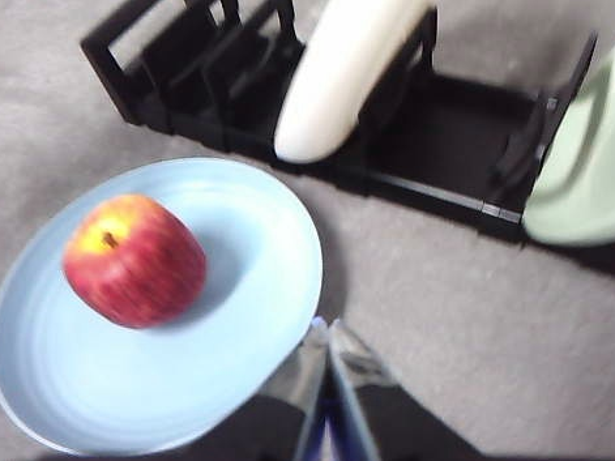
farther item, the blue plate at <226, 320> vs the surface at <549, 58> ... the surface at <549, 58>
camera depth of the surface at <239, 276> ... 36.6 centimeters
the surface at <375, 94> camera depth ... 33.8 centimeters
the surface at <549, 58> to the blue plate at <226, 320> dist ... 30.4 centimeters
depth of the surface at <193, 47> ... 45.5 centimeters
the surface at <173, 325> depth from viewpoint ... 35.4 centimeters
